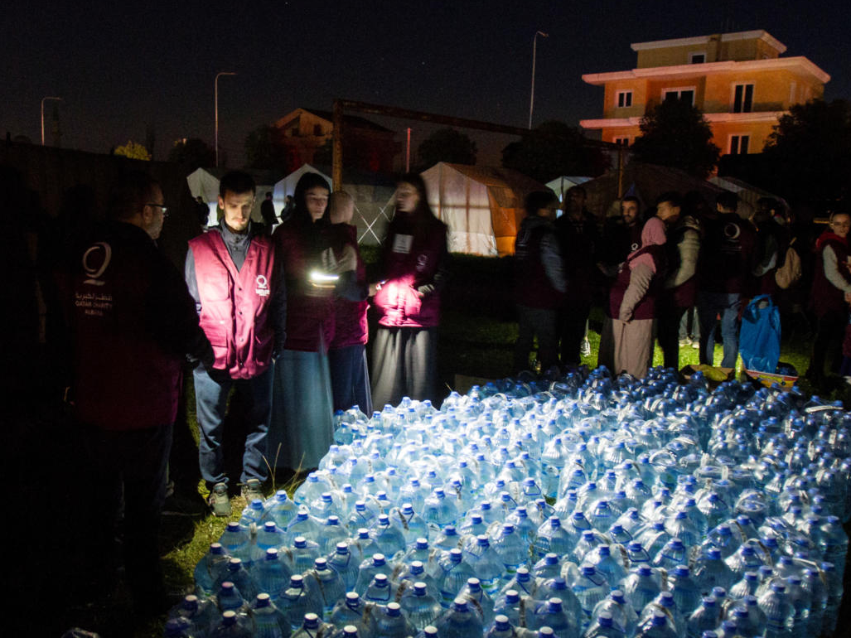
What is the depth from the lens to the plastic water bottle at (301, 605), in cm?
253.1
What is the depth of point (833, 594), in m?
3.213
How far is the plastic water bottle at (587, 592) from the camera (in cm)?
275.4
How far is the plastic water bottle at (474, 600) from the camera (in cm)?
255.3
